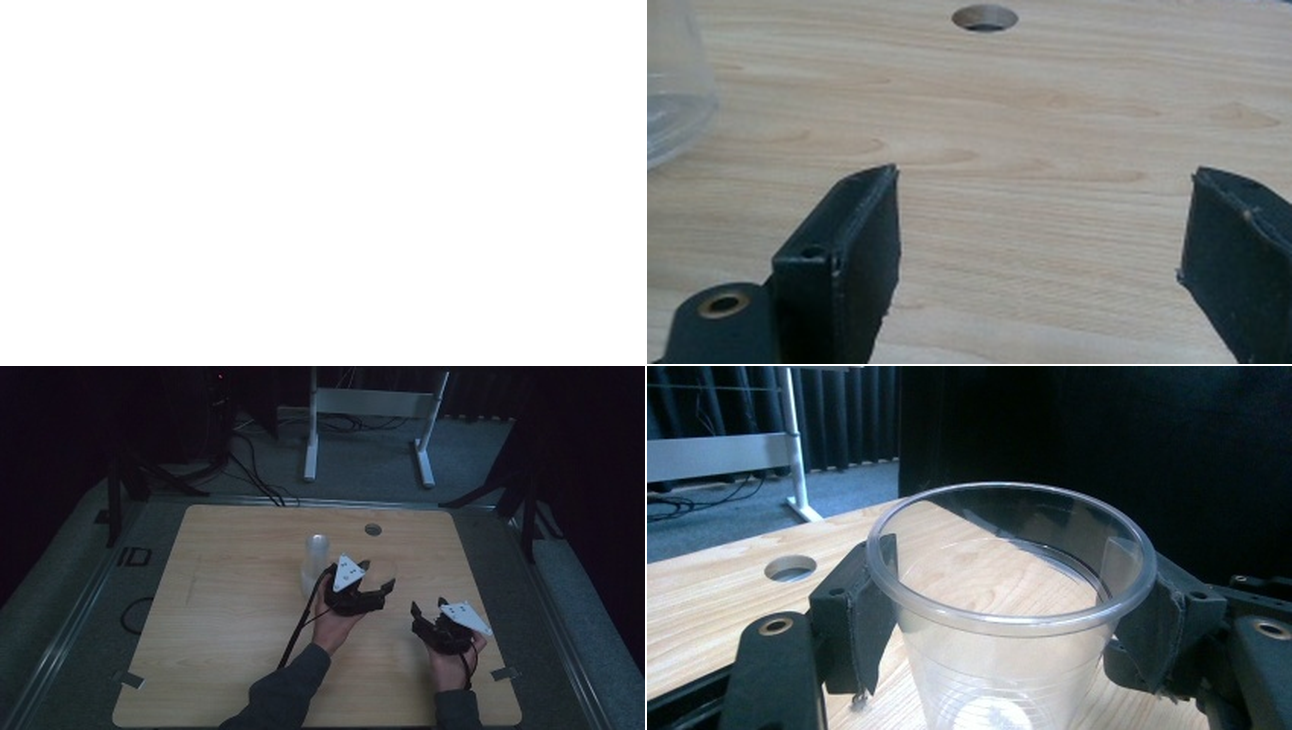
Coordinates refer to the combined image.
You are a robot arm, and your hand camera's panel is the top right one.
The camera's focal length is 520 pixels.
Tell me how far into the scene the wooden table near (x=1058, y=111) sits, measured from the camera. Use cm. 29.6 cm
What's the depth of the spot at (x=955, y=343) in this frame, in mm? 187 mm
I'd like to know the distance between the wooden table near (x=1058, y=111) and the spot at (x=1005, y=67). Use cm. 5.8 cm
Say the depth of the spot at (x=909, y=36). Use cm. 36.9 cm
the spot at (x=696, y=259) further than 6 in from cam yes
